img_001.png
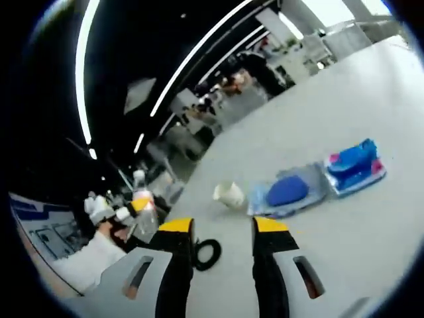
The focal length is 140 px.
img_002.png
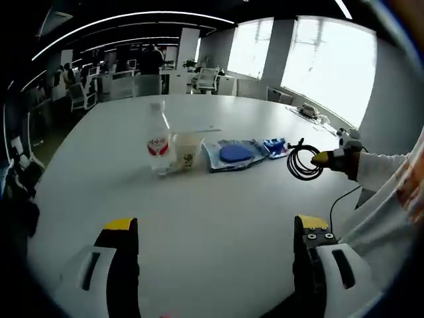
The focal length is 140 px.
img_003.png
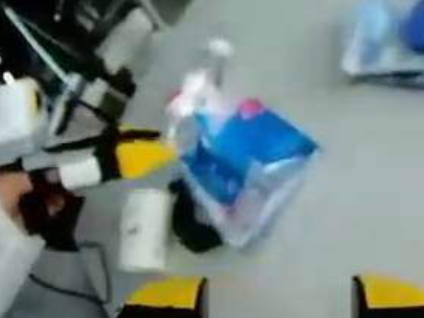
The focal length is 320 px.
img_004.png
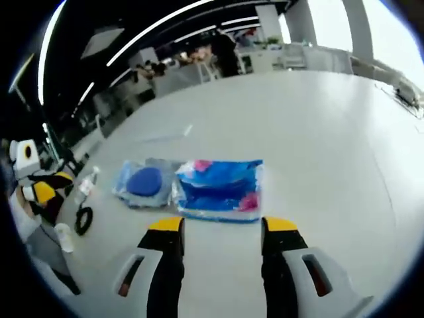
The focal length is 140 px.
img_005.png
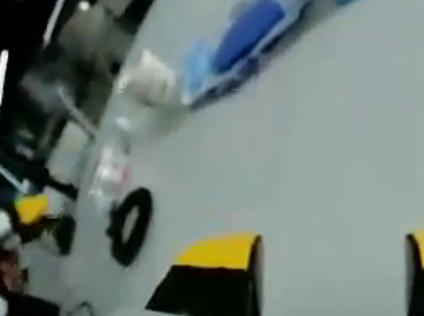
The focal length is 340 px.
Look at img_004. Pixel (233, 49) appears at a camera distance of 6.4 ft.
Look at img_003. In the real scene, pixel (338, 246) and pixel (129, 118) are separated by 2.0 ft, point to point.
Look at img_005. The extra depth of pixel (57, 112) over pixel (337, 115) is 14.8 ft.
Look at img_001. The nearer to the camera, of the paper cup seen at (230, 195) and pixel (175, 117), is the paper cup seen at (230, 195).
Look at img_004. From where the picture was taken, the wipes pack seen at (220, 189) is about 0.6 ft away.
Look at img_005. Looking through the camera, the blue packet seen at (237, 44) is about 1.2 ft away.
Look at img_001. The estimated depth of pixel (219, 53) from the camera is 13.4 ft.
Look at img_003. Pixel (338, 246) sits 0.6 ft from the camera.
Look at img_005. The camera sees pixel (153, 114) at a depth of 1.8 ft.
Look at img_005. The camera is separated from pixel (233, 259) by 0.3 ft.
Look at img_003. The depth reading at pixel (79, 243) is 2.1 ft.
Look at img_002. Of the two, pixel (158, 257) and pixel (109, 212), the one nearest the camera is pixel (158, 257).
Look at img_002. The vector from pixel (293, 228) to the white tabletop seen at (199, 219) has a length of 0.7 ft.
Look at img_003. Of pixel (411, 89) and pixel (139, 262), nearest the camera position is pixel (411, 89).
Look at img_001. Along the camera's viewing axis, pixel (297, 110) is 1.7 ft out.
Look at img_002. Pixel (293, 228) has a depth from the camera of 0.8 ft.
